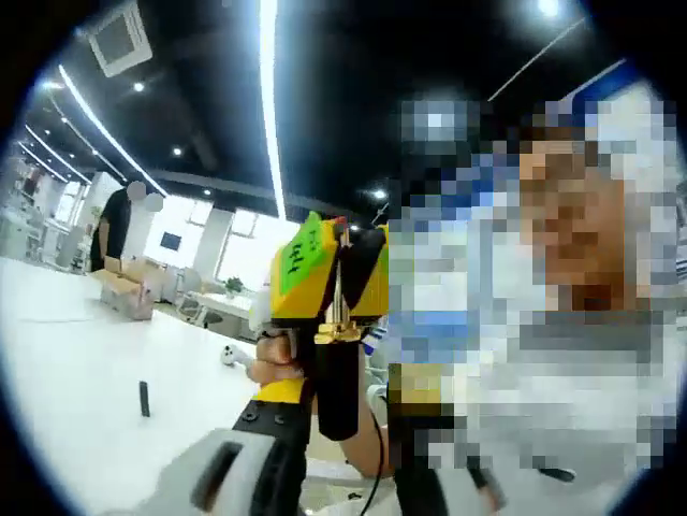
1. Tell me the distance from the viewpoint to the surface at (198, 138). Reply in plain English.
I'd say 2.48m.
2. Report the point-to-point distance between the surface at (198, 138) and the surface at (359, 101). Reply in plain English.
Straight line: 2.53m.
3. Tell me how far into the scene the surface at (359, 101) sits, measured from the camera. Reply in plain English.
Roughly 1.88m from the viewpoint.
